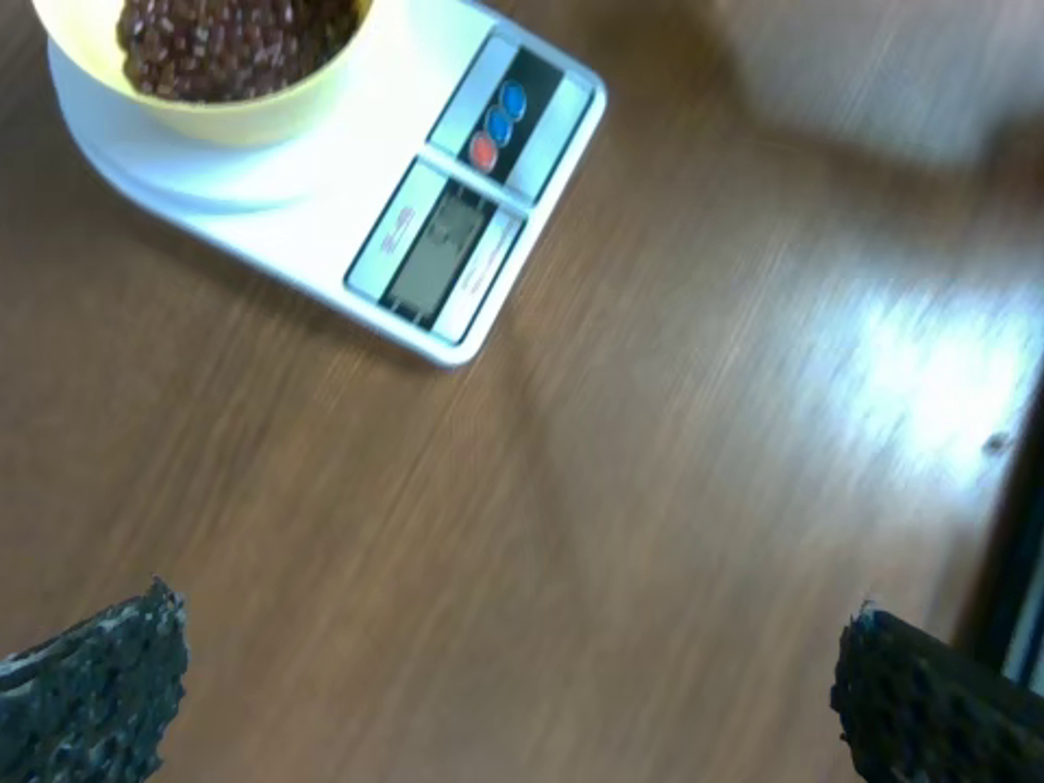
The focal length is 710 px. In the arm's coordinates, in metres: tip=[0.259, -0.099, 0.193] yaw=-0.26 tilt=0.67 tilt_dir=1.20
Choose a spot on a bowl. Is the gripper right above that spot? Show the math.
Bowl: pixel (244, 122)
Going straight down, the gripper lands at: (476, 573)
Gap right in the image ≈ -0.087 m
Gap up in the image ≈ 0.157 m
Image right, in the arm's axes = (cos(yaw), sin(yaw)) = (cos(-0.26), sin(-0.26)) = (0.966, -0.257)
Image up, in the arm's axes = (-sin(yaw), cos(yaw)) = (0.257, 0.966)
Move = gap right * image right + gap up * image up = -0.087 * (0.966, -0.257) + 0.157 * (0.257, 0.966) = (-0.044, 0.174) m
Target = tip + move = (0.259, -0.099) + (-0.044, 0.174) = (0.215, 0.075) m
Length of the move = sqrt((-0.044)^2 + 0.174^2) = 0.179 m
Lined up (within 0.02 m)? 0.179 >= 0.02, so no
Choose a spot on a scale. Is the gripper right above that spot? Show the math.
Scale: pixel (388, 209)
Going straight down, the gripper lands at: (476, 573)
Gap right in the image ≈ -0.041 m
Gap up in the image ≈ 0.150 m
Image right, in the arm's axes = (cos(yaw), sin(yaw)) = (cos(-0.26), sin(-0.26)) = (0.966, -0.257)
Image up, in the arm's axes = (-sin(yaw), cos(yaw)) = (0.257, 0.966)
Move = gap right * image right + gap up * image up = -0.041 * (0.966, -0.257) + 0.150 * (0.257, 0.966) = (-0.001, 0.155) m
Target = tip + move = (0.259, -0.099) + (-0.001, 0.155) = (0.258, 0.056) m
Length of the move = sqrt((-0.001)^2 + 0.155^2) = 0.155 m
Lined up (within 0.02 m)? 0.155 >= 0.02, so no
